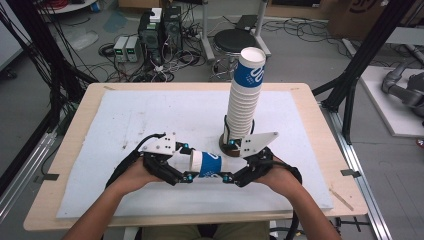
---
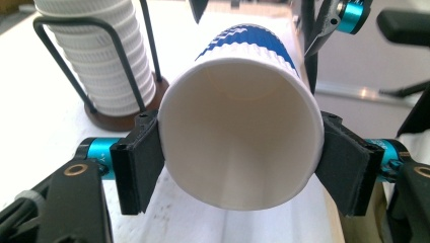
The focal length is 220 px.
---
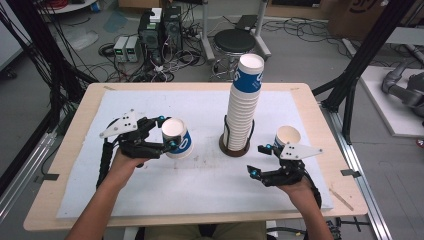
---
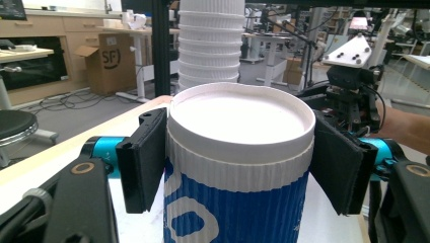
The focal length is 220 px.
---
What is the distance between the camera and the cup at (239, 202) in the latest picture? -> Estimated at 7.6 cm.
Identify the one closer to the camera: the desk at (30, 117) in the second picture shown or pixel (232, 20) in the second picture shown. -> The desk at (30, 117) in the second picture shown is closer to the camera.
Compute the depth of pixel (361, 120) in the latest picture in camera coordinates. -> Depth: 28.2 cm.
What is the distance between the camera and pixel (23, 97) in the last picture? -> Looks like 211.0 cm.
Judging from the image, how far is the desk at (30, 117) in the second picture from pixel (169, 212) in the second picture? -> About 22.4 cm.
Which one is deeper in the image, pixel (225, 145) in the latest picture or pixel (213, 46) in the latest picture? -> That's pixel (213, 46) in the latest picture.
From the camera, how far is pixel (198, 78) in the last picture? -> About 25.9 cm from the camera.
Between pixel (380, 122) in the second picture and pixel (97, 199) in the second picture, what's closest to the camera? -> Pixel (97, 199) in the second picture.
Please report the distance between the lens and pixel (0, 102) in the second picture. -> Approximately 29.3 cm.
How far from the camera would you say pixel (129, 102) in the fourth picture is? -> Approximately 231.7 cm.
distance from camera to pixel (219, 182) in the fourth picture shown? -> 7.5 cm.
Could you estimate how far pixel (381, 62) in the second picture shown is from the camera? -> Pixel (381, 62) in the second picture shown sits about 127.3 cm away.
